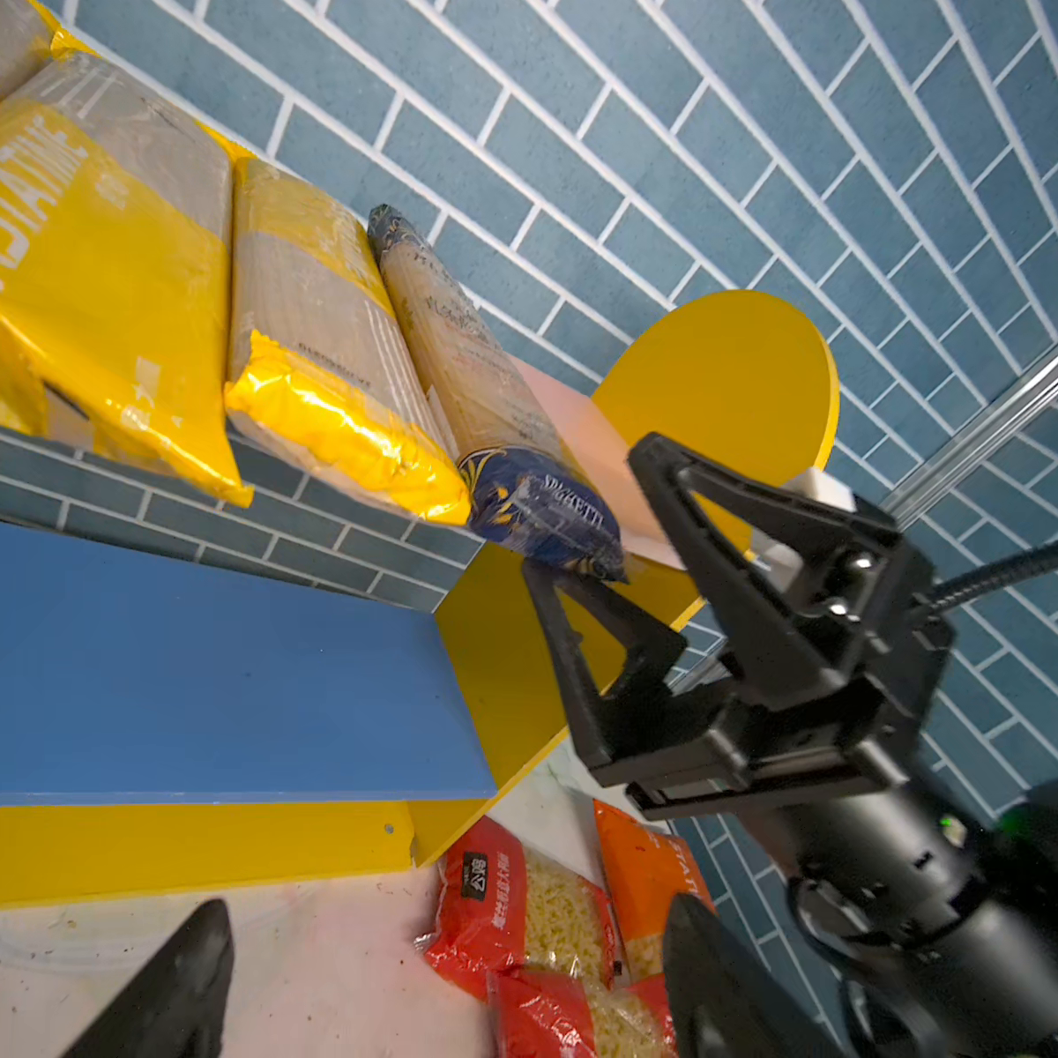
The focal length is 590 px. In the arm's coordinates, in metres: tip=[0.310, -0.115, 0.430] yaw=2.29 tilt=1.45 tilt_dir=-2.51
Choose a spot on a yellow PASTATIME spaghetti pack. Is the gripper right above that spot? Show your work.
Yellow PASTATIME spaghetti pack: pixel (18, 284)
Going straight down, the gripper lands: below the image
Offset right in the image ~ -0.112 m
Offset up in the image ~ 0.089 m
Image right, in the arm's axes = (cos(yaw), sin(yaw)) = (cos(2.29), sin(2.29)) = (-0.659, 0.752)
Image up, in the arm's axes = (-sin(yaw), cos(yaw)) = (-0.752, -0.659)
Move = offset right * image right + offset up * image up = -0.112 * (-0.659, 0.752) + 0.089 * (-0.752, -0.659) = (0.007, -0.143) m
Target = tip + move = (0.310, -0.115) + (0.007, -0.143) = (0.317, -0.258) m
Distance to move = sqrt(0.007**2 + (-0.143)**2) = 0.143 m
Lined up (within 0.02 m)? 0.143 >= 0.02, so no
